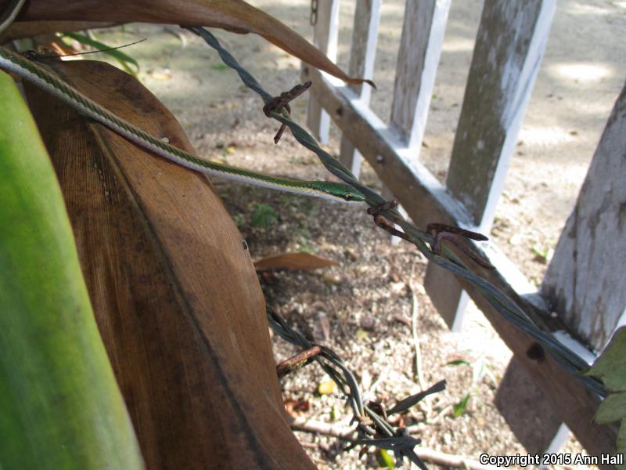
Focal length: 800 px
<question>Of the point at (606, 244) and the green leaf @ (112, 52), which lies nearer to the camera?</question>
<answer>point at (606, 244)</answer>
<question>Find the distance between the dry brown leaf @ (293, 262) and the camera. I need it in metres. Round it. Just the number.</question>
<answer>0.74</answer>
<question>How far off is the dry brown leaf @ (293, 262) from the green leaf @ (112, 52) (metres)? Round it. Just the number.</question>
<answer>0.24</answer>
